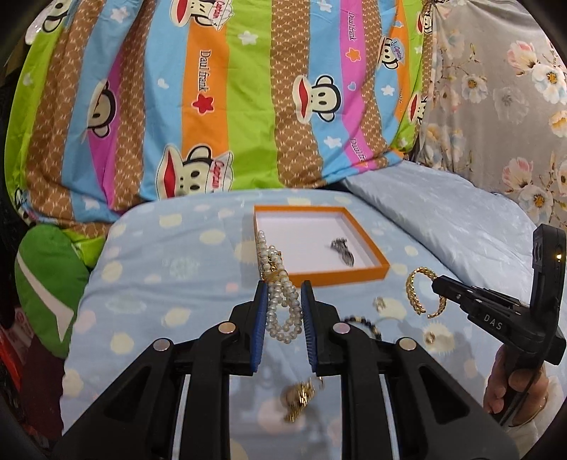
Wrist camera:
real distance the surface at (411, 267) to the surface at (315, 189) = 386 mm
lens-to-surface at (440, 149) distance = 983 mm
closest to lens, the surface at (394, 150) or the surface at (423, 210) = The surface at (423, 210)
the surface at (222, 400) z distance from camera = 41 mm
larger camera distance the surface at (411, 267) or the surface at (315, 189) = The surface at (315, 189)
range to the surface at (129, 113) = 462 mm
Euclidean distance the surface at (129, 113) to the surface at (394, 150) = 1117 mm
